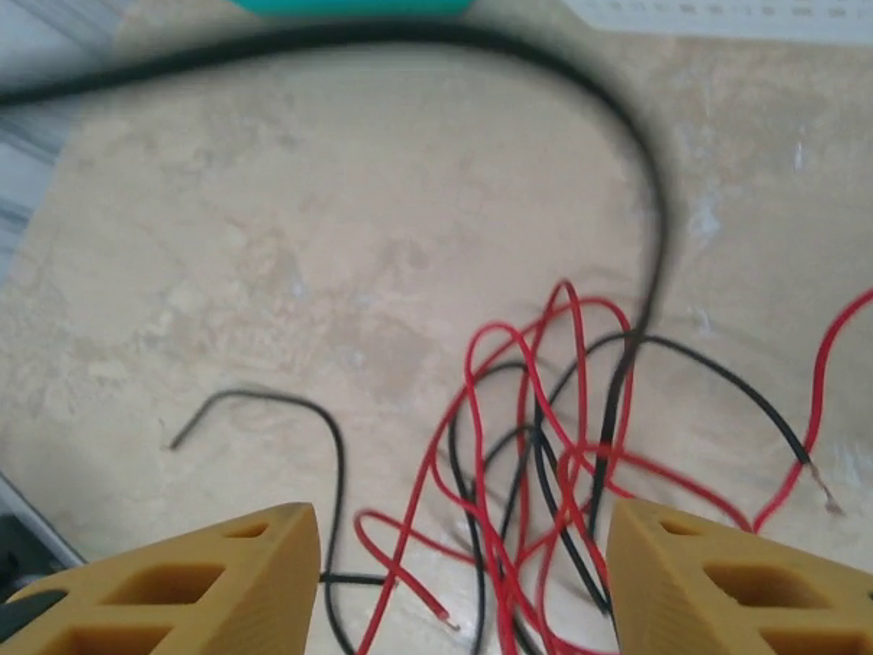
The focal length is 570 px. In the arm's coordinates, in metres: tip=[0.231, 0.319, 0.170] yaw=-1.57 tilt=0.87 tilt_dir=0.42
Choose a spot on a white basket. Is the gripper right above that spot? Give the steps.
White basket: pixel (827, 10)
Where the gripper would land: (634, 513)
Offset right in the image ≈ 0.091 m
Offset up in the image ≈ 0.174 m
Image right, in the arm's axes = (cos(yaw), sin(yaw)) = (cos(-1.57), sin(-1.57)) = (0.001, -1.000)
Image up, in the arm's axes = (-sin(yaw), cos(yaw)) = (1.000, 0.001)
Move = offset right · image right + offset up · image up = 0.091 · (0.001, -1.000) + 0.174 · (1.000, 0.001) = (0.174, -0.091) m
Goal = tip + move = (0.231, 0.319) + (0.174, -0.091) = (0.405, 0.228) m
Length of the move = √(0.174² + (-0.091)²) = 0.196 m
Lined up (within 0.02 m)? 0.196 ≥ 0.02, so no
